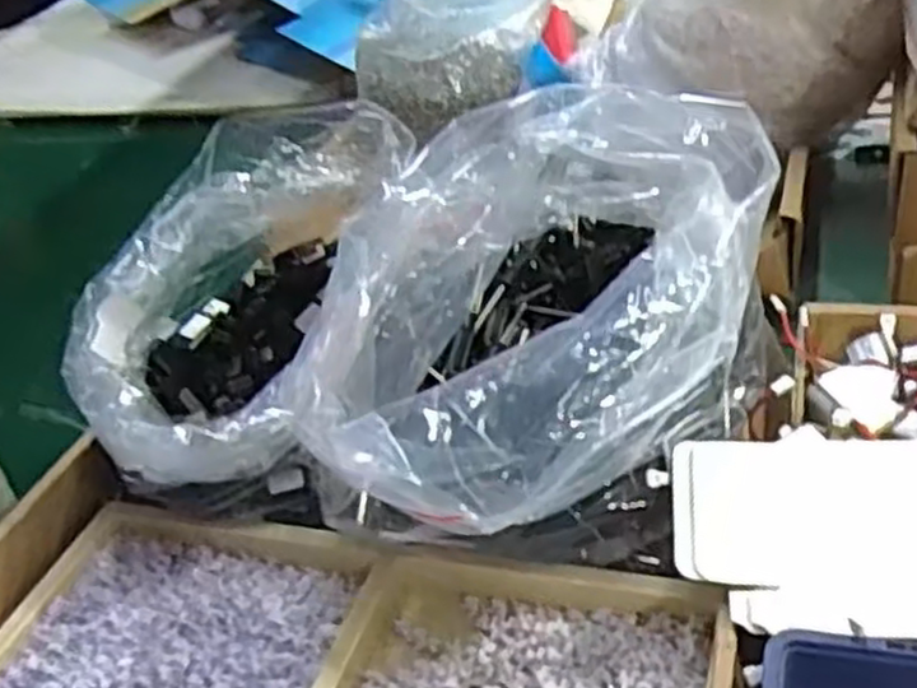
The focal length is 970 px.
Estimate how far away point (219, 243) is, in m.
0.440
